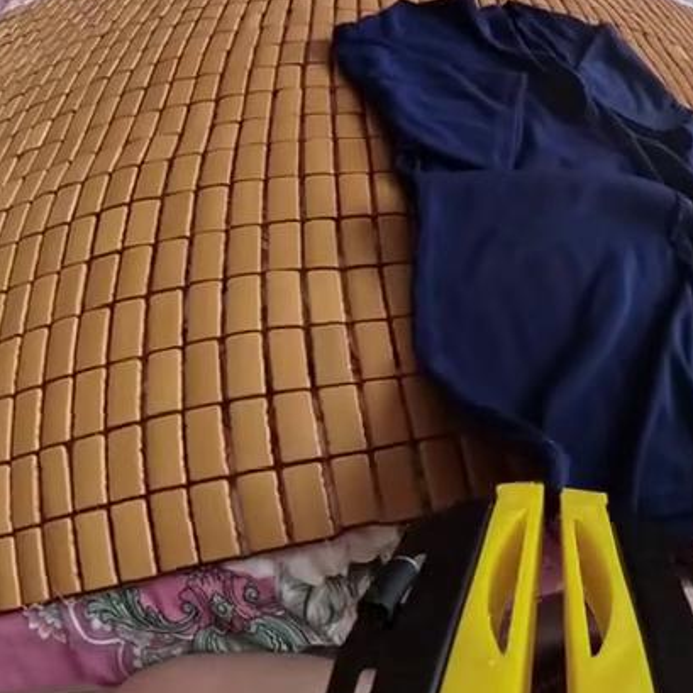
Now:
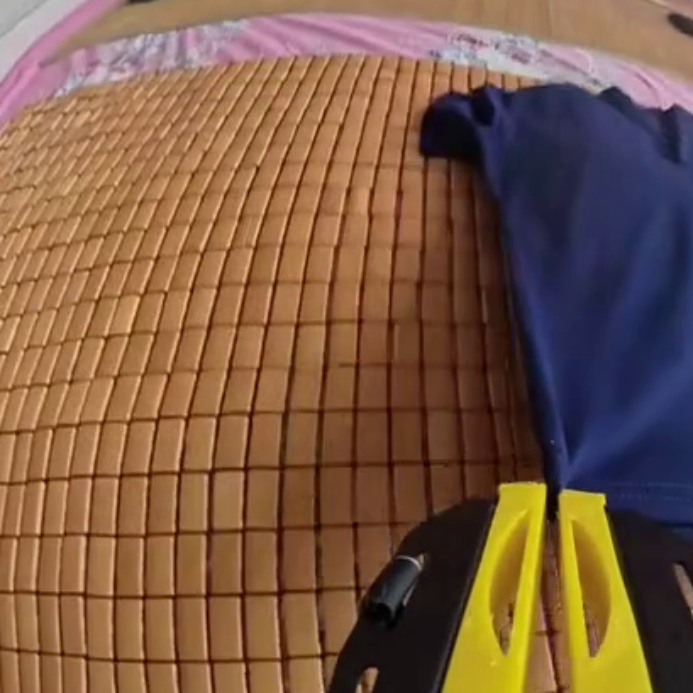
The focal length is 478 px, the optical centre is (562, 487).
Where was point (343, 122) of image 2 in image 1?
out of view
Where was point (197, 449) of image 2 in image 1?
[88, 204]
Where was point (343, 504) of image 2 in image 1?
[217, 215]
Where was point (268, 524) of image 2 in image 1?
[145, 243]
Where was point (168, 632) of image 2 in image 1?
[39, 359]
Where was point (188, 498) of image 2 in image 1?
[75, 242]
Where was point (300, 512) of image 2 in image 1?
[176, 228]
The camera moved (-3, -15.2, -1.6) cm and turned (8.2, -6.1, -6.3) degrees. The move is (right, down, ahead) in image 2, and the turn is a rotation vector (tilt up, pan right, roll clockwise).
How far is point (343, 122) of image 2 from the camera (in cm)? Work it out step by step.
Match in image 1: out of view, so can't triangulate
Estimated depth: about 36.2 cm
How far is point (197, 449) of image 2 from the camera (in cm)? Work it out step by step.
Match in image 1: (88, 204)
Lens distortion: too large to triangulate
Estimated depth: about 23.8 cm
